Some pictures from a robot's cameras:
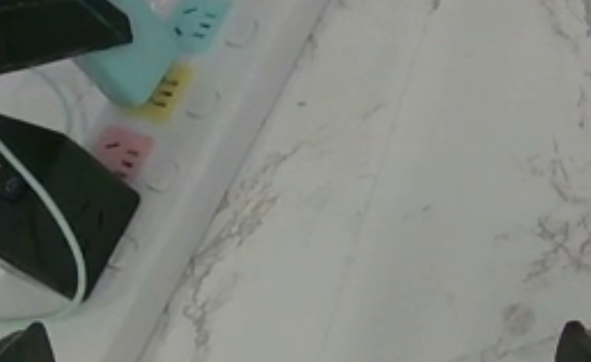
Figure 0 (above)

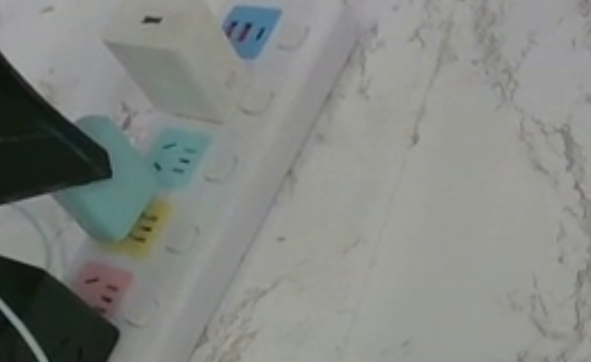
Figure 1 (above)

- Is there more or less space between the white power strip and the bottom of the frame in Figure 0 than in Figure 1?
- More.
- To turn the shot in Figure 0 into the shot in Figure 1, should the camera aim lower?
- No.
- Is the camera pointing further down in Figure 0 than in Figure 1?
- Yes.
